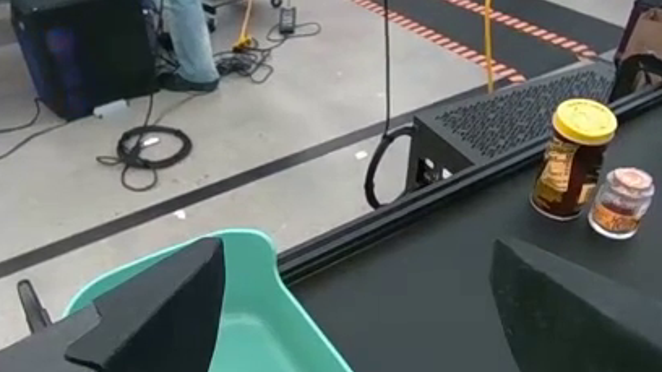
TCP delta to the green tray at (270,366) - 3.8 centimeters left; 20.3 centimeters down; 21.5 centimeters forward
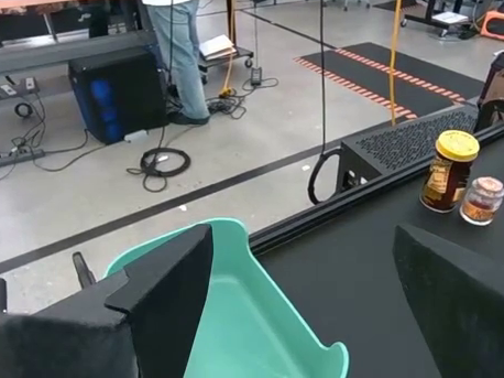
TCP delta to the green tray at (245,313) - 3.6 centimeters left; 20.3 centimeters down; 21.2 centimeters forward
